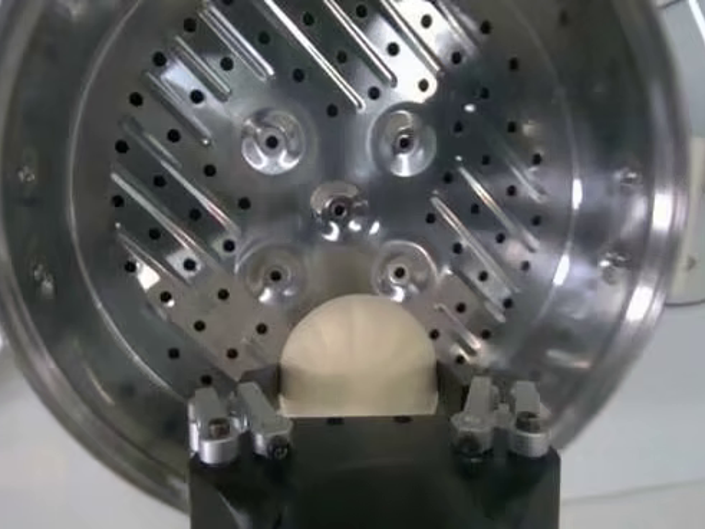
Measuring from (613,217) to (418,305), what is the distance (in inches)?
4.24

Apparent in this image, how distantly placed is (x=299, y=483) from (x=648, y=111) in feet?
0.687

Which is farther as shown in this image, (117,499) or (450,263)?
(117,499)

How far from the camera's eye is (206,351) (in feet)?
0.871

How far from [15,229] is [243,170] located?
0.348 ft

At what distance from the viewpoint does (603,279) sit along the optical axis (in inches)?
9.40

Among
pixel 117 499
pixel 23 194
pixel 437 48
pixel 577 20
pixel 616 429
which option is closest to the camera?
pixel 23 194

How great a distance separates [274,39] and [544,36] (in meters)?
0.136

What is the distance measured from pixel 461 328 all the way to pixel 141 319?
6.97 inches

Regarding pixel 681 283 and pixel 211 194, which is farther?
pixel 681 283

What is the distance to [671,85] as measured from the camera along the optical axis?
20.3 cm

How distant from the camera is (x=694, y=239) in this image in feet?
1.539

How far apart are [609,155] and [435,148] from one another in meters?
0.086

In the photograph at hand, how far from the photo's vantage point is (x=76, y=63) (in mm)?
211

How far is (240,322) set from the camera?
26.5cm

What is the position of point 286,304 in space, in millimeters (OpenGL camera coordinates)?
(-37, -22, -265)

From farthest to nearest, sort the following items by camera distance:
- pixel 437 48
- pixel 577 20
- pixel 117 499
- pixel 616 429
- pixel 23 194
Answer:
pixel 616 429
pixel 117 499
pixel 437 48
pixel 577 20
pixel 23 194

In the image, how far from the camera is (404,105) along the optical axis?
0.253 meters

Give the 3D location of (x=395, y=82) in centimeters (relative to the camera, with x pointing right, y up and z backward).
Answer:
(2.3, 9.6, -25.1)

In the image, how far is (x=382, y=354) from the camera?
0.222 m

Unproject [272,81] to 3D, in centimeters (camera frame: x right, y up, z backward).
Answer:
(-4.1, 9.4, -24.4)

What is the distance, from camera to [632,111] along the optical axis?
8.50 inches
